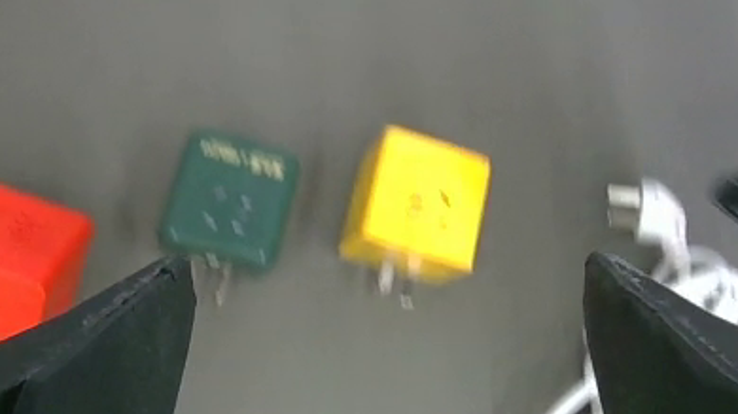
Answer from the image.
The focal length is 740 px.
> From the camera's view, is it false that the dark green plug at (x=233, y=186) is to the right of the gripper?
Yes.
> Which direction word would guide someone correctly about where the dark green plug at (x=233, y=186) is relative to the yellow plug at (x=419, y=197), right or left?
Left.
